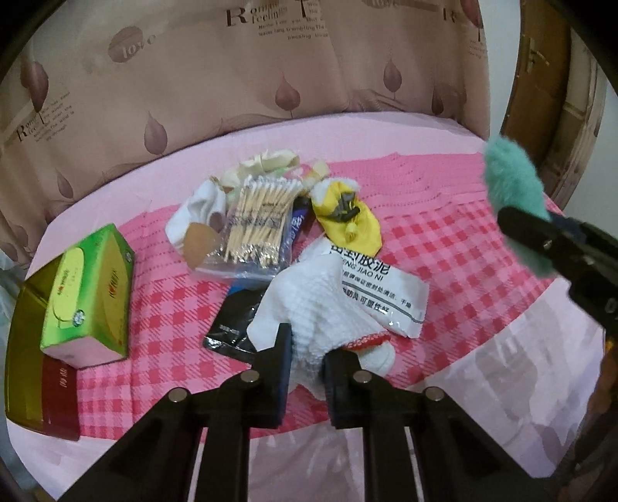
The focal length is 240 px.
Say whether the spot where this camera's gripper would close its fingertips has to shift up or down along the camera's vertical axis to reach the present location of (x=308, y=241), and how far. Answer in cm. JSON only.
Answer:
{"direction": "up", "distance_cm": 5.9}

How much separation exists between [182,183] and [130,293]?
0.660 feet

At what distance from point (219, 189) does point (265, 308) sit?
0.159 metres

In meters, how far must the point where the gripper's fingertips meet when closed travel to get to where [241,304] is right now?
0.072

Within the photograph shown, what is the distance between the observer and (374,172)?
12.14 inches

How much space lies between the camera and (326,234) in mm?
226

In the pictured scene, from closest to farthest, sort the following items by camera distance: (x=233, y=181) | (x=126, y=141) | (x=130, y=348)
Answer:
1. (x=130, y=348)
2. (x=233, y=181)
3. (x=126, y=141)

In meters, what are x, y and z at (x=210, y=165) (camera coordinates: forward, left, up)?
(0.350, 0.158, 0.167)

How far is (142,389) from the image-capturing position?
146 mm

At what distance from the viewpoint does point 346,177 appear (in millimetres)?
303

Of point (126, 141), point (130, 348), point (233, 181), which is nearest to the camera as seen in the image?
point (130, 348)

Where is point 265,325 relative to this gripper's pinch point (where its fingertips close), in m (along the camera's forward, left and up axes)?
(0.005, 0.023, 0.000)

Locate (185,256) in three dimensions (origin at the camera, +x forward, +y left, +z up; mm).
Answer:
(195, 107, 8)

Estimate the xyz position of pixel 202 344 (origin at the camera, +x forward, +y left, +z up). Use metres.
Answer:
(0.171, 0.082, -0.063)

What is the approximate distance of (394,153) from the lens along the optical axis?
0.338 metres

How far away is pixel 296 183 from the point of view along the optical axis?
0.224 meters

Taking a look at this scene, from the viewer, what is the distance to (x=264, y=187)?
0.219 m

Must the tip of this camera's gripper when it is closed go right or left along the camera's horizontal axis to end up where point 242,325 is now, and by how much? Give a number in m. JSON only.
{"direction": "left", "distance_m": 0.047}

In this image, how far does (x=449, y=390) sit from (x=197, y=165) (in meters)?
0.456

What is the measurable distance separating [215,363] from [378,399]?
14.1cm

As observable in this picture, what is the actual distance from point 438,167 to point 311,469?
417 mm

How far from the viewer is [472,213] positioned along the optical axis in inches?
9.92

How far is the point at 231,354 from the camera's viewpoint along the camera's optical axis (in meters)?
0.166

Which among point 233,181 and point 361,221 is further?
point 233,181

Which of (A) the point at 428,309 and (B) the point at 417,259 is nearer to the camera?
(A) the point at 428,309

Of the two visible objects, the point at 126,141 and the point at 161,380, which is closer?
the point at 161,380

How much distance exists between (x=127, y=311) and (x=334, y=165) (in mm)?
322
